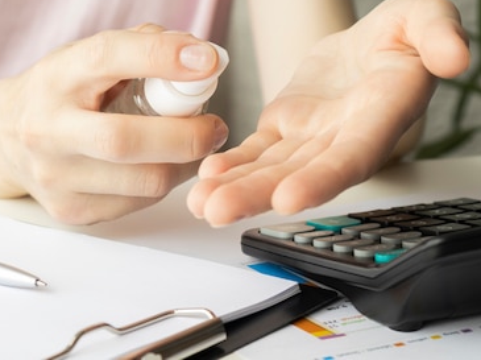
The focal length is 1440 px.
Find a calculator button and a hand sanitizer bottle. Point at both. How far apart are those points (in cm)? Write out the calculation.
Calculator button: at (285, 230), depth ~ 52.8 cm
Hand sanitizer bottle: at (168, 94), depth ~ 52.2 cm
Difference across the image ~ 6.6 cm
Depth difference = 52.8 - 52.2 = 0.6 cm
Distance = sqrt(difference across the image**2 + depth difference**2) = sqrt(6.6**2 + 0.6**2) = 6.6 cm
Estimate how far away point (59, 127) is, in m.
0.538
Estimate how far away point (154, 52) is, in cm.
50.7
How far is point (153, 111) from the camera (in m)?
0.535
